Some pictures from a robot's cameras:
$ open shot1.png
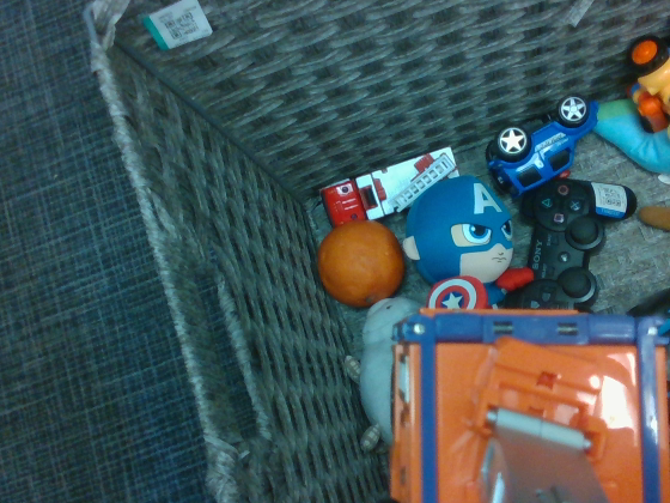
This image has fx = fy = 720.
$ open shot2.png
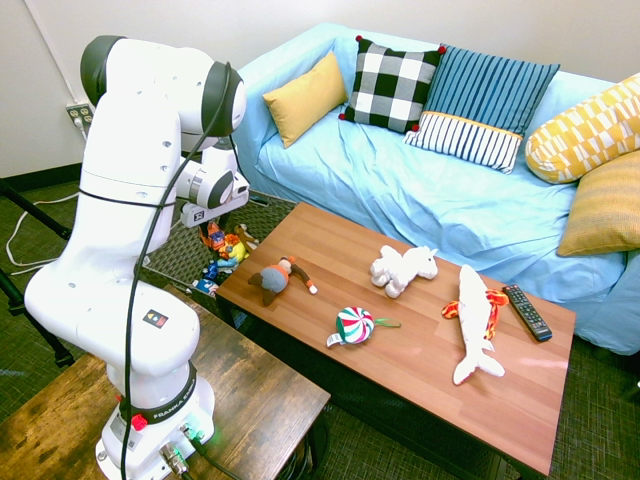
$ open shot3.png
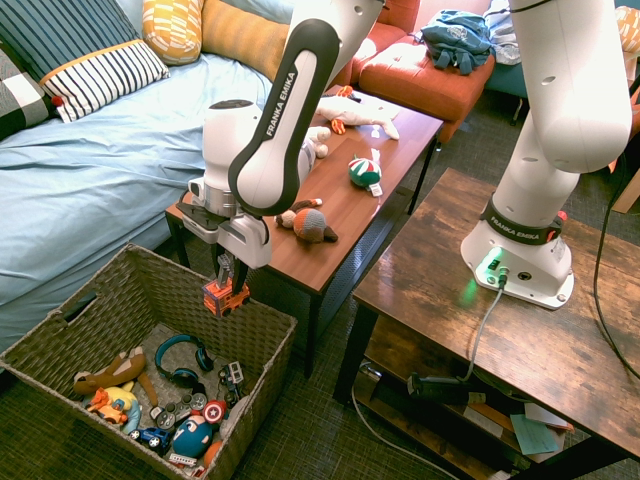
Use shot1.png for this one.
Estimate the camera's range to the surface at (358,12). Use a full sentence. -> The camera is separated from the surface at (358,12) by 0.252 m.
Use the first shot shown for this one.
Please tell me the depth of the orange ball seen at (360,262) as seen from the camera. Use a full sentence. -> In camera coordinates, the orange ball seen at (360,262) has a depth of 0.353 m.
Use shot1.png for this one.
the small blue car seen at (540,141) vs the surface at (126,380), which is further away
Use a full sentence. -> Of the small blue car seen at (540,141) and the surface at (126,380), the one farther from the camera is the surface at (126,380).
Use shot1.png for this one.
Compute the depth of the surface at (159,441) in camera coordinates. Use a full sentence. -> The estimated depth of the surface at (159,441) from the camera is 0.408 m.
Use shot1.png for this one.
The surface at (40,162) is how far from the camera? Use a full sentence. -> The depth of the surface at (40,162) is 0.473 m.
